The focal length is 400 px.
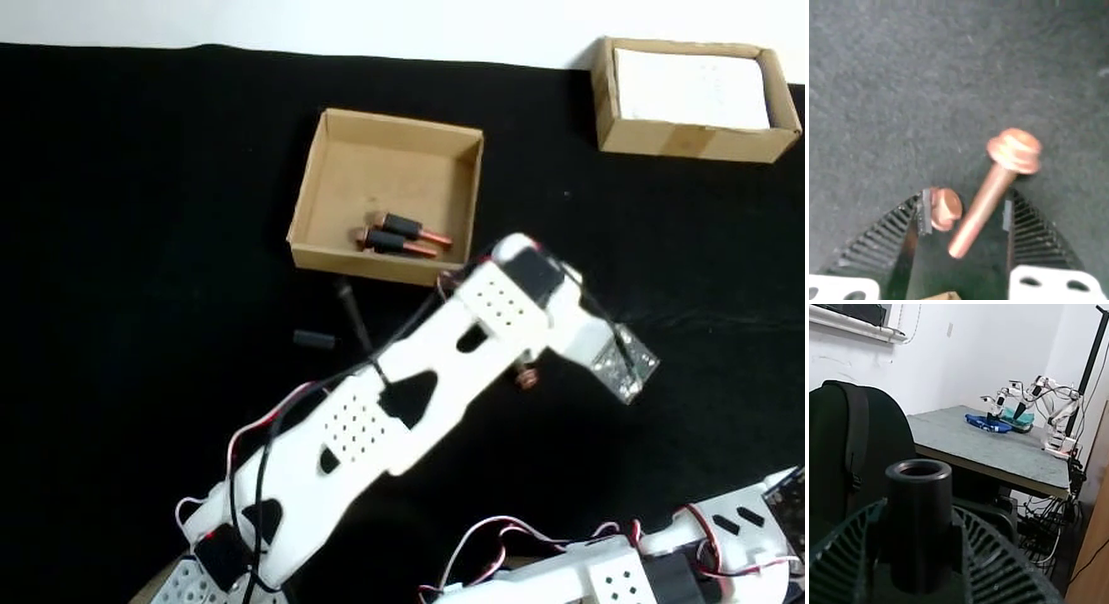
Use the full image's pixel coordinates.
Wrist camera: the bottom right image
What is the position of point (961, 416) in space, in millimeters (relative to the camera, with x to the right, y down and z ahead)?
(9, -155, 1658)

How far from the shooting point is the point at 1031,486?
40.35 inches

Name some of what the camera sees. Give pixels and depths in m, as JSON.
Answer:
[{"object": "black sleeve", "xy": [918, 542], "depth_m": 0.117}]

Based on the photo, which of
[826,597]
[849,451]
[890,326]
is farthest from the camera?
[890,326]

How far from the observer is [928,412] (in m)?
1.542

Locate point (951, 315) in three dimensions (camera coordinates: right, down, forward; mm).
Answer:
(-27, -496, 1414)

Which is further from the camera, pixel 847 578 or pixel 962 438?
pixel 962 438

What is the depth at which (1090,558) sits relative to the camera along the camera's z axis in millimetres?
1265

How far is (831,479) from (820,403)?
13.1cm

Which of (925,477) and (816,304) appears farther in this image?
(816,304)

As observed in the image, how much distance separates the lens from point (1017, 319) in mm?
1964

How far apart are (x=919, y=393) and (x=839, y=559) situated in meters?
1.281

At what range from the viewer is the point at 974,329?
1.763 metres

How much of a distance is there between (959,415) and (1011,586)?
5.202 ft

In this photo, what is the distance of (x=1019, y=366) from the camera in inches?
80.00

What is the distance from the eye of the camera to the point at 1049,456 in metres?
1.340

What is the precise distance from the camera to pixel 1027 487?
1035mm

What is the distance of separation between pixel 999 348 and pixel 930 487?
193.8cm
